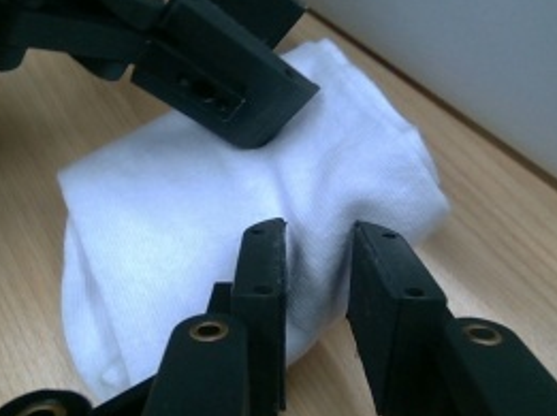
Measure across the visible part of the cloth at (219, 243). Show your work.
Actual size: about 10.0 cm
Edge pixels: (64, 323), (421, 140)
Size in pixels = sqrt((421 - 64)^2 + (323 - 140)^2) = 401 px
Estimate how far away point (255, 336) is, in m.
0.074
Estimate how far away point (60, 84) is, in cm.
18.2
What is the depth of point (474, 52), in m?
0.138
